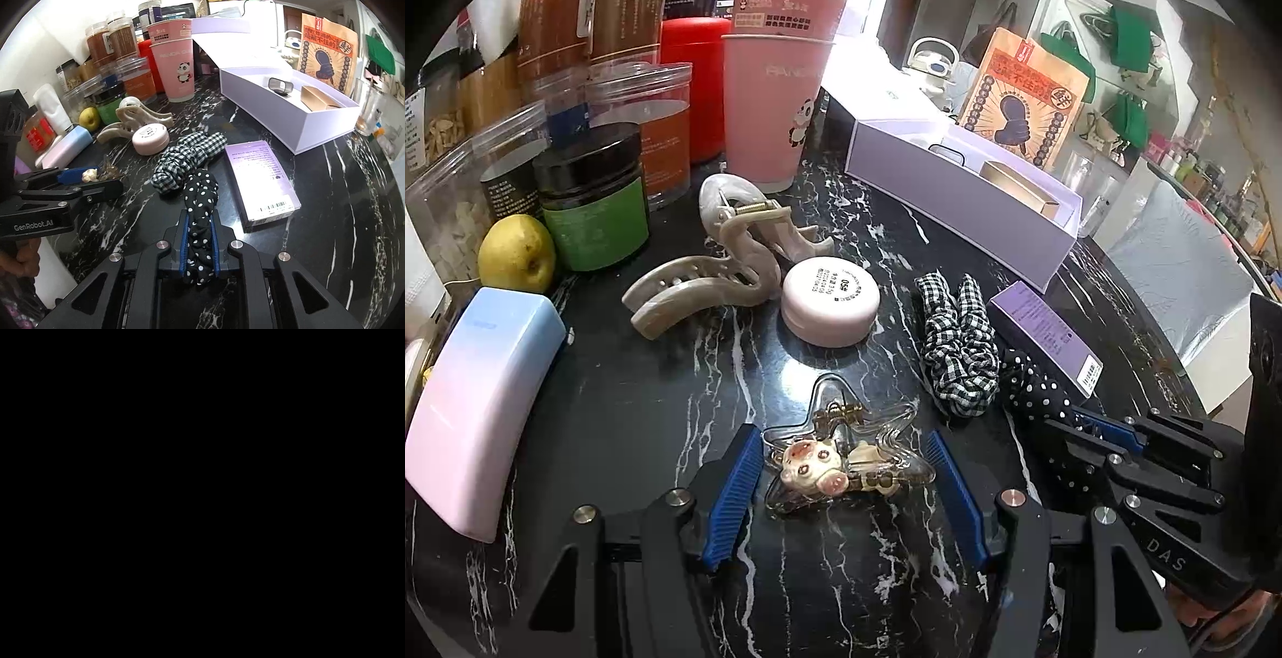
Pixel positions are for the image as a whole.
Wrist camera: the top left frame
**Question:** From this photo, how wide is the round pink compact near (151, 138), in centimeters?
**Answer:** 4.8 centimeters

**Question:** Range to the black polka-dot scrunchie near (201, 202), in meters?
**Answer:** 0.114 meters

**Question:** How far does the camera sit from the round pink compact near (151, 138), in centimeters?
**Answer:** 18.4 centimeters

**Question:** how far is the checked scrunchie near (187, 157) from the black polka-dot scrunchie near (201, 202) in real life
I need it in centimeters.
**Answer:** 5.3 centimeters

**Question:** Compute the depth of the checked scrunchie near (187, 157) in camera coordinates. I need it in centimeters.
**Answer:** 15.0 centimeters

